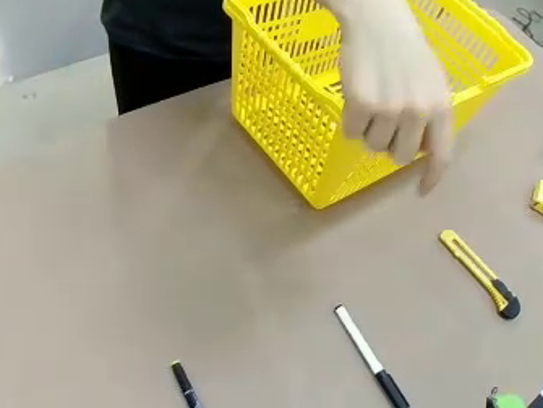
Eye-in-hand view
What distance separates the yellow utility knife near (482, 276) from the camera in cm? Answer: approximately 71.5 centimeters
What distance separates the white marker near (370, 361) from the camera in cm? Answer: approximately 61.3 centimeters
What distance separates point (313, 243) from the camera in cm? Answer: approximately 69.5 centimeters
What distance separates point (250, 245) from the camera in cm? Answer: approximately 67.3 centimeters
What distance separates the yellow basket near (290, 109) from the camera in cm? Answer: approximately 63.9 centimeters
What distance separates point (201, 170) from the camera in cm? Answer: approximately 71.9 centimeters
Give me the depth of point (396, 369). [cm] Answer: approximately 62.1 centimeters
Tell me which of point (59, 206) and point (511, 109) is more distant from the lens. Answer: point (511, 109)
